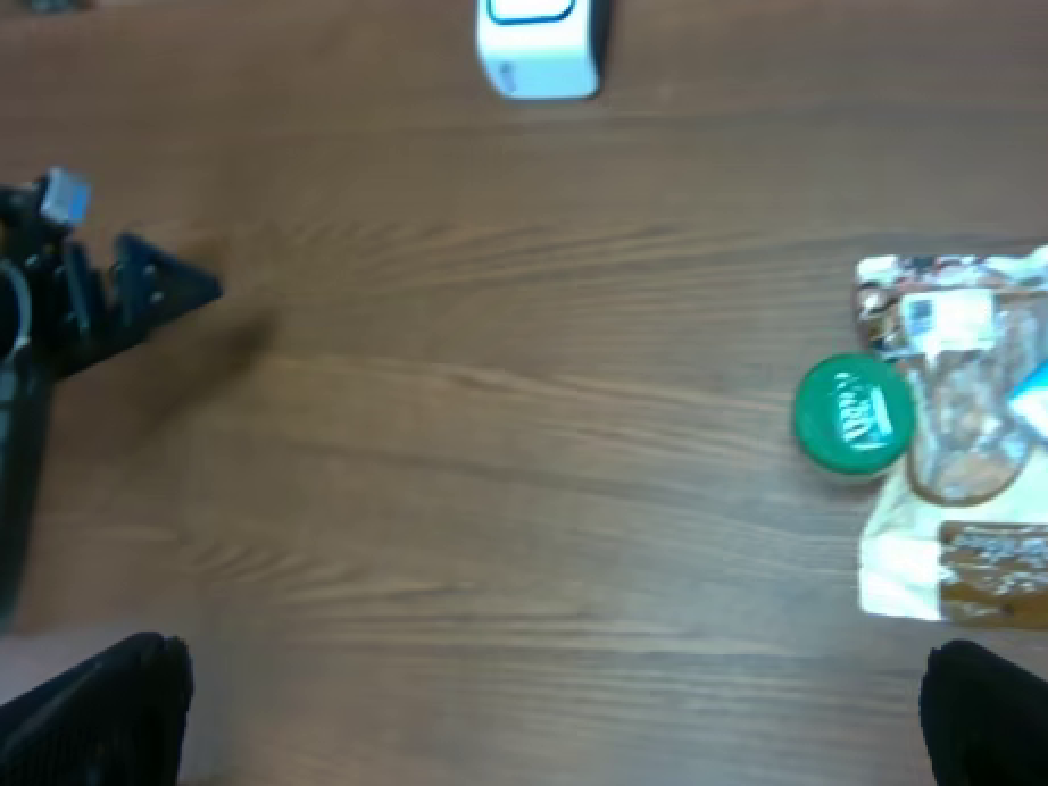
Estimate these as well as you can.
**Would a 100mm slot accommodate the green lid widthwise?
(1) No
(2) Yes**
2

